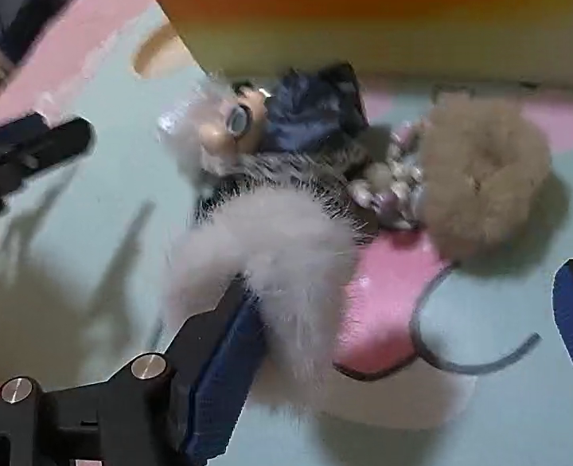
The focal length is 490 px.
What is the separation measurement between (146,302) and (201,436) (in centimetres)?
14.5

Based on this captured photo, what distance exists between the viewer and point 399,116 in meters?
0.204

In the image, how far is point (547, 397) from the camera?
0.126 meters

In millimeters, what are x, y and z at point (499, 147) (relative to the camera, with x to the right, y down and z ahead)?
(67, -26, 142)

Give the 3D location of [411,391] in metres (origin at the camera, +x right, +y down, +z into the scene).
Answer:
(0.037, 0.051, 0.147)

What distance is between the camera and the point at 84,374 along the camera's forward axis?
21.0cm

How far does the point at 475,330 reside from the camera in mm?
147

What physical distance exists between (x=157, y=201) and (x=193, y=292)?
0.127 metres

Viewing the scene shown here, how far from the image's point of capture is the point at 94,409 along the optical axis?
0.269ft

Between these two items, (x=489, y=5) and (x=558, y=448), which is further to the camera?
(x=489, y=5)

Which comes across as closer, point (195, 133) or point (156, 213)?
point (195, 133)

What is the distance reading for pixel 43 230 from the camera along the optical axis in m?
0.279

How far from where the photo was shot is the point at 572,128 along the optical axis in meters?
0.163

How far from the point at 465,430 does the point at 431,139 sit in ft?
0.308

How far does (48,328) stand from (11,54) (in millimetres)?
1836

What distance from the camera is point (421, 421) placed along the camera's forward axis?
141mm

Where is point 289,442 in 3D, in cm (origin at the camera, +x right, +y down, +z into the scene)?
(-0.3, 7.1, 15.6)

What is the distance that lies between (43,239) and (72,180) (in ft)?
0.139

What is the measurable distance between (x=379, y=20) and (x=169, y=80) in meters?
0.162

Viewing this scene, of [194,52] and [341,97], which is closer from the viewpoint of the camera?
[341,97]

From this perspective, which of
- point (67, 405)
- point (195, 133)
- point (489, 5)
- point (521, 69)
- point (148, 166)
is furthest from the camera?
point (148, 166)

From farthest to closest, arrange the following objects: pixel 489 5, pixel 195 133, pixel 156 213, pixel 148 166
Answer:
pixel 148 166 > pixel 156 213 > pixel 195 133 > pixel 489 5

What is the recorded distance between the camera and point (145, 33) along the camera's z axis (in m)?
0.357
